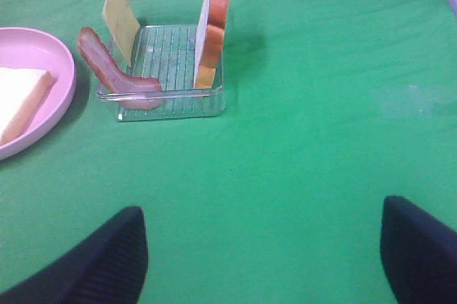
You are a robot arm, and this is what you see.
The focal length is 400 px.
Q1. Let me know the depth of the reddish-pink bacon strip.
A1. About 42.1 centimeters

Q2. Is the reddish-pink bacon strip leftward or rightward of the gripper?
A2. Left

